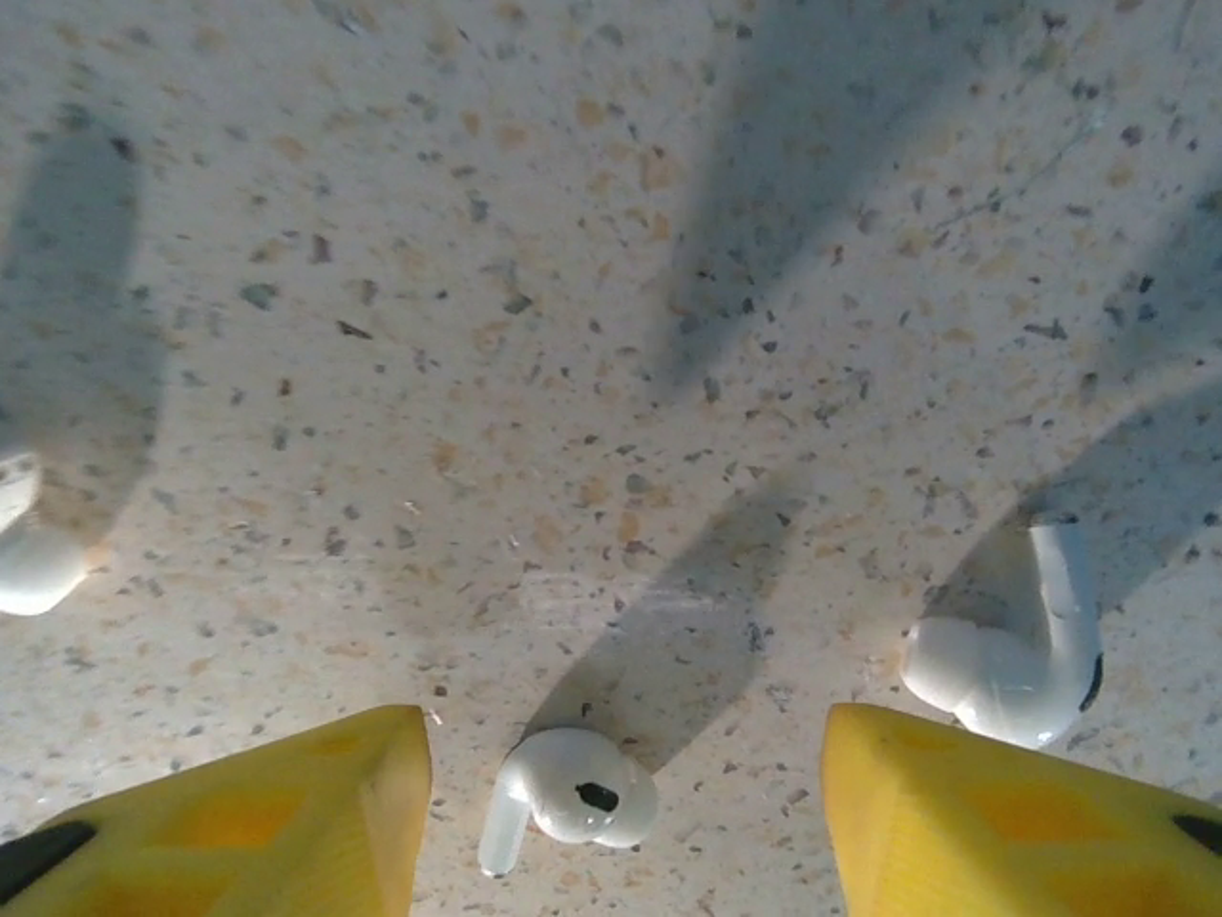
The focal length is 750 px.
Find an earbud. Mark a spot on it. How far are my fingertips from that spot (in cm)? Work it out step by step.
Where the fingertips would meet: at (624, 743), depth ≈ 9.3 cm
Earbud: at (566, 778), depth ≈ 10.8 cm
Forward = object depth − fingertip depth = 10.8 − 9.3 = 1.5 cm
Right of the fingertips ≈ -0.8 cm
Down from the fingertips ≈ 1.1 cm
Total distance = √(forward² + right² + down²) = √(1.5² + (-0.8)² + 1.1²) = 2.0 cm
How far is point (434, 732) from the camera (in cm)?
11.5
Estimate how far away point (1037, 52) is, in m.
0.08
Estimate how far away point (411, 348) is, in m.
0.09
